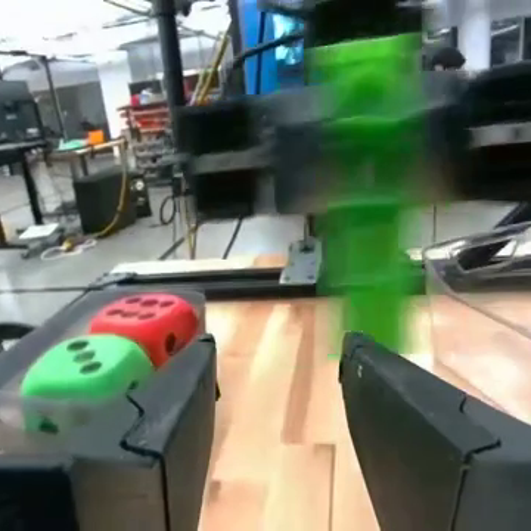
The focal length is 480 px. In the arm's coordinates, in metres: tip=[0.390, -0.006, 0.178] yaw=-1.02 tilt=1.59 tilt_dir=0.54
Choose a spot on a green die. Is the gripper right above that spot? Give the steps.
Green die: pixel (96, 363)
Spot straight below the gripper: below the picture
Offset right in the picture: about -0.129 m
Offset up in the picture: about 0.219 m
Picture right, in the arm's axes = (cos(yaw), sin(yaw)) = (cos(-1.02), sin(-1.02)) = (0.523, -0.852)
Picture up, in the arm's axes = (-sin(yaw), cos(yaw)) = (0.852, 0.523)
Move = offset right * picture right + offset up * picture up = -0.129 * (0.523, -0.852) + 0.219 * (0.852, 0.523) = (0.119, 0.224) m
New position = tip + move = (0.390, -0.006) + (0.119, 0.224) = (0.509, 0.218) m
Distance to move = sqrt(0.119^2 + 0.224^2) = 0.254 m
Lined up (within 0.02 m)? 0.254 >= 0.02, so no
